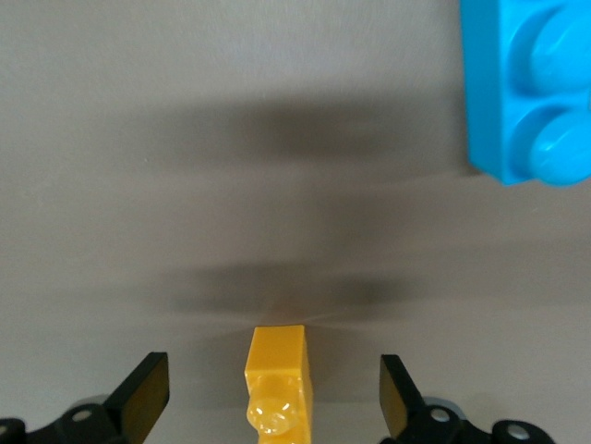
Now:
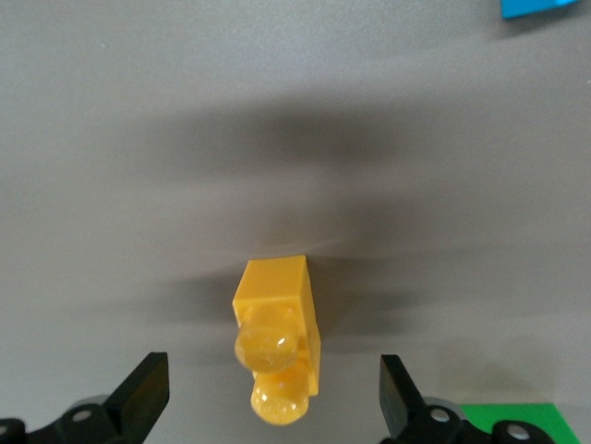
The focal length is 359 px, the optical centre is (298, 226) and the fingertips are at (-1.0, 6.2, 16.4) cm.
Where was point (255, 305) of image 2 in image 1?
[262, 376]
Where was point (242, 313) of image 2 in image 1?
[251, 381]
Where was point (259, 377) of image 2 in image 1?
[264, 435]
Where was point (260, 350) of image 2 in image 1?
[268, 416]
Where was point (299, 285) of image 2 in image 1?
[299, 357]
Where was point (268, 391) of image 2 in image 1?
out of view
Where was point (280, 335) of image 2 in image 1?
[283, 404]
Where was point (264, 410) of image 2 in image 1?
out of view
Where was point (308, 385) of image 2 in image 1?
[304, 440]
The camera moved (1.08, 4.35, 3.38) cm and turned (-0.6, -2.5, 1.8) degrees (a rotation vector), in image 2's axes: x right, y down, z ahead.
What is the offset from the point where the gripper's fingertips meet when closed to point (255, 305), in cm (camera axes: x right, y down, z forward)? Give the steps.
Same point in image 1: (262, 376)
Lens distortion: small
With the camera's turn undone = (262, 376) rotated by (0.6, 2.5, -1.8) degrees = (283, 372)
Disparity in y = 372 − 305 = 67 px
Pixels from centre = 372 − 226 = 146 px
Depth = (focal length × move down − pixels from centre × move ahead) ÷ disparity = (359 × 4.35 − 146 × 3.38) ÷ 67 = (1561.65 − 493.48) ÷ 67 = 1068.17 ÷ 67 = 15.9 cm
Right of the camera = (x − centre x) × depth ÷ focal length = (255 − 298) × 15.9 ÷ 359 = -1.9 cm
Down from the camera = (y − centre y) × depth ÷ focal length = (305 − 226) × 15.9 ÷ 359 = 3.5 cm
From the fingertips = (right, down, depth) − fingertips = (-1.9, 3.5, 15.9) − (-1.0, 6.2, 16.4) = (-0.9, -2.7, -0.5) cm
Would the fingertips close on that exact spot? no
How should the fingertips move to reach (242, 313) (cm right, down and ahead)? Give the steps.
Same point in image 1: (251, 381)
Lens distortion: small
With the camera's turn undone = (251, 381) rotated by (0.6, 2.5, -1.8) degrees = (272, 377)
Disparity in y = 377 − 313 = 64 px
Pixels from centre = 377 − 226 = 151 px
Depth = (focal length × move down − pixels from centre × move ahead) ÷ disparity = (359 × 4.35 − 151 × 3.38) ÷ 64 = (1561.65 − 510.38) ÷ 64 = 1051.27 ÷ 64 = 16.4 cm
Right of the camera = (x − centre x) × depth ÷ focal length = (242 − 298) × 16.4 ÷ 359 = -2.6 cm
Down from the camera = (y − centre y) × depth ÷ focal length = (313 − 226) × 16.4 ÷ 359 = 4.0 cm
From the fingertips = (right, down, depth) − fingertips = (-2.6, 4.0, 16.4) − (-1.0, 6.2, 16.4) = (-1.6, -2.2, 0.0) cm
Would the fingertips close on that exact spot? no
